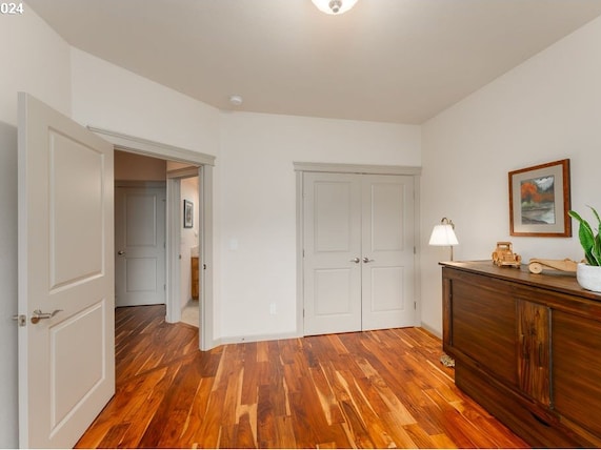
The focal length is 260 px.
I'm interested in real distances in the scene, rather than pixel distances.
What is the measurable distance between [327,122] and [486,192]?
75.8 inches

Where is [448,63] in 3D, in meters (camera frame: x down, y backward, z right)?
(-1.32, -2.10, 1.22)

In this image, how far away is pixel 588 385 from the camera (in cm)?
120

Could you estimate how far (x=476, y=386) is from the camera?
1937mm

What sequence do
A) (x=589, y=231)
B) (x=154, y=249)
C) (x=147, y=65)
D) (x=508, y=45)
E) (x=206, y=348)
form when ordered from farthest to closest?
(x=154, y=249) → (x=206, y=348) → (x=147, y=65) → (x=508, y=45) → (x=589, y=231)

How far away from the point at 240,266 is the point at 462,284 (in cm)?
227

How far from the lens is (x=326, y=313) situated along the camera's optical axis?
3.28m

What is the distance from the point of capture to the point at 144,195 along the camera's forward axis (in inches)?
182

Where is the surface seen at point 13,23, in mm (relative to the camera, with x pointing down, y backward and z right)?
(-1134, -1556, -1611)

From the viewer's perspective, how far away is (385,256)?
3.39m

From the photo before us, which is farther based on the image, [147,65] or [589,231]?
[147,65]

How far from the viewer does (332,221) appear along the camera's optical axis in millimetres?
3292

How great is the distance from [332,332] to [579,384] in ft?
7.64

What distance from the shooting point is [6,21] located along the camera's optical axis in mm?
1520

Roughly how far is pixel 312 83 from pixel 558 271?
2424 mm

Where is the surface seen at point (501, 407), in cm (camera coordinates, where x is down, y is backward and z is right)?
(124, -173, 137)

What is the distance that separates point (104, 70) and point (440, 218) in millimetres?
3542

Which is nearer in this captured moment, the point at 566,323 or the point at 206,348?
the point at 566,323

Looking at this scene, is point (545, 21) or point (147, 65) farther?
point (147, 65)

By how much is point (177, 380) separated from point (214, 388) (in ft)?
1.28

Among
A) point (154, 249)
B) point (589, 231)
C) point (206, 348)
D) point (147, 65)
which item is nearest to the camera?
point (589, 231)

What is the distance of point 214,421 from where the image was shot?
1.84m

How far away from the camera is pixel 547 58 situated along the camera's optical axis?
1876 mm
